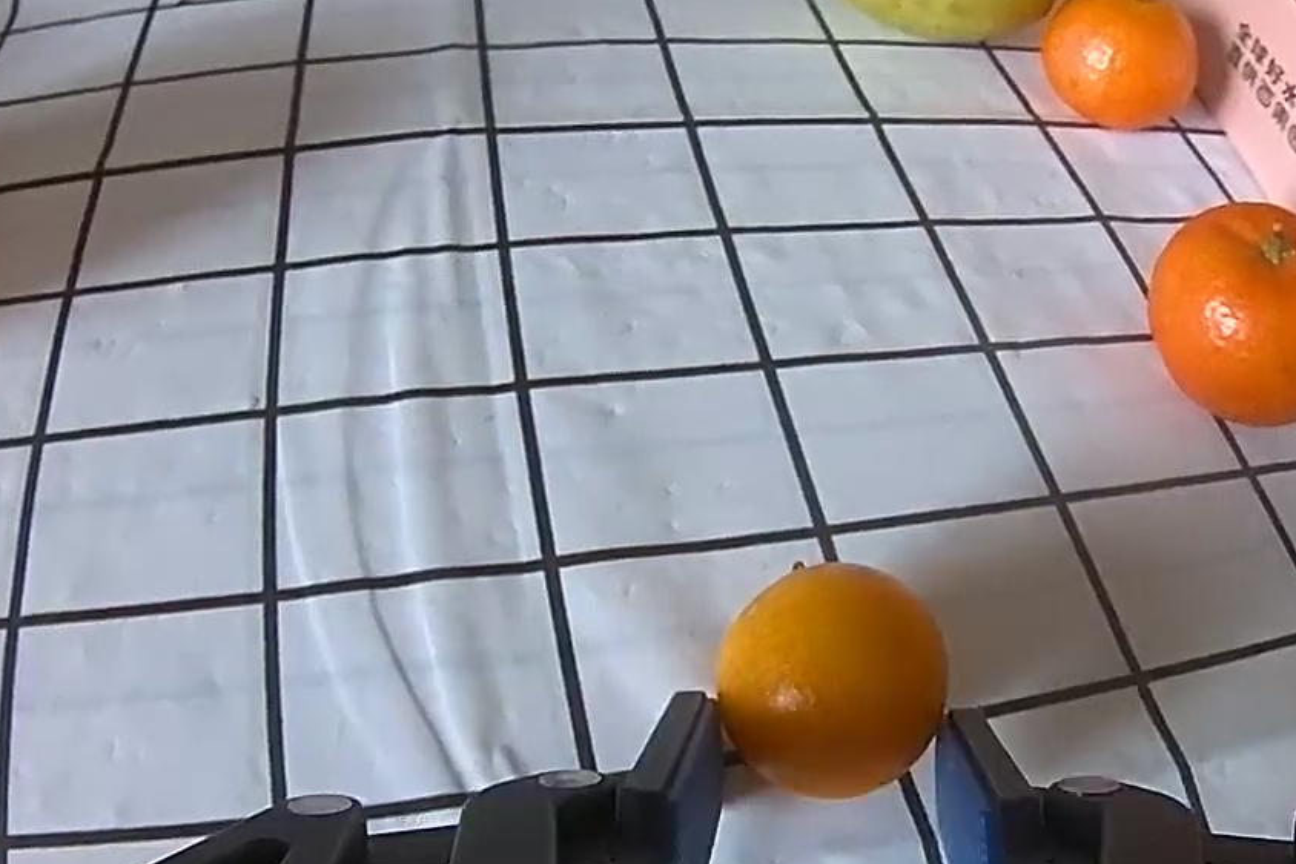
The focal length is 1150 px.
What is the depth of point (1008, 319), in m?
0.243
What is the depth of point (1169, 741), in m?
0.186
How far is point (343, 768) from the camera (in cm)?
15.6
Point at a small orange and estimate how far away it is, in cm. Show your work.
Position in the image: (831, 676)
Edges: (739, 749), (928, 613)
Apparent size = sqrt((928 - 739)^2 + (749 - 613)^2) = 233 px
Real size ≈ 3.0 cm
Depth = focal length * real size / apparent size = 1150 * 3.0 / 233 = 14.8 cm
